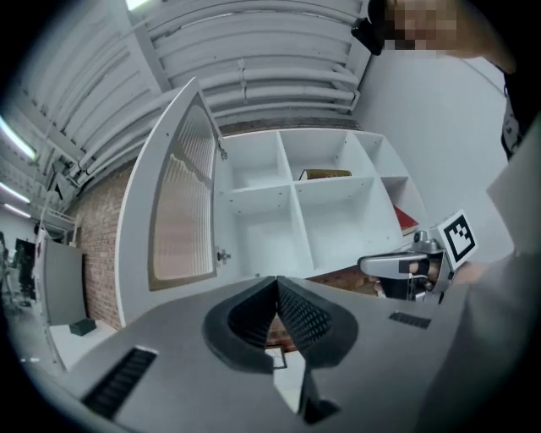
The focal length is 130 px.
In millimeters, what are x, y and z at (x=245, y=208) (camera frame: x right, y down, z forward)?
(-129, -32, 583)

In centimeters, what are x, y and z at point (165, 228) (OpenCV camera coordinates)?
(-18.8, 2.3, 18.2)

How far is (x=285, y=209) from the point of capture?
2.192 ft

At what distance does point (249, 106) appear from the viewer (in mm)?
909

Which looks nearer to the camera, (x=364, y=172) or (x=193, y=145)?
(x=193, y=145)

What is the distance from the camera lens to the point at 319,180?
0.465m

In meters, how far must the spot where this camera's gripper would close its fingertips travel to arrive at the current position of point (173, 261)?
0.201

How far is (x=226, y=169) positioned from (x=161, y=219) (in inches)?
18.33

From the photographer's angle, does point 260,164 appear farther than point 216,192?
Yes

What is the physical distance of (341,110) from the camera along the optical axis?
1.101 m

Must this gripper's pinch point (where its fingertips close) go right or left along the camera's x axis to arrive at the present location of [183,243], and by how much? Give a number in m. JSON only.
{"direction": "left", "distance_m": 0.191}

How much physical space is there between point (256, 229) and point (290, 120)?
1092 mm

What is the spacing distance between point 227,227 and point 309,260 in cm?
33.2

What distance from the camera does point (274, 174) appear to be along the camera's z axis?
0.749 m

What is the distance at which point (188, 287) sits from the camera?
0.203m

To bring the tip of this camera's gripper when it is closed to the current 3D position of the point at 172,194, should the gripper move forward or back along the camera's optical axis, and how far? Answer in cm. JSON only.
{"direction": "forward", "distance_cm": 10.1}

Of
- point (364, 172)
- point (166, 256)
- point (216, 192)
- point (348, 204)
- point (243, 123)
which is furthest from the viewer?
point (243, 123)

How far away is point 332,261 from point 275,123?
1213mm

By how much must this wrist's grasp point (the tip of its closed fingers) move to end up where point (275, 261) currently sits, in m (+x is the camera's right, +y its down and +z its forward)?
(0.004, 0.170, 0.483)

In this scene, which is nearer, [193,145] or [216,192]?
[193,145]

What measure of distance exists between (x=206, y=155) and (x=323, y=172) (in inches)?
17.11

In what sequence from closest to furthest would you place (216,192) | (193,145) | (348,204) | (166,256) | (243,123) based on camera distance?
(166,256) < (193,145) < (216,192) < (348,204) < (243,123)

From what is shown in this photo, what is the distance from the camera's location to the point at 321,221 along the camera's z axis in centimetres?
66.3

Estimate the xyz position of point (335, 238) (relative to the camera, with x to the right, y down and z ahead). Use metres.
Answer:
(0.328, 0.120, 0.633)

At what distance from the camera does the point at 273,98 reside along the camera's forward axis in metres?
0.890

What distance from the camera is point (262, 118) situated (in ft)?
3.458

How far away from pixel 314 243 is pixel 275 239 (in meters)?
0.200
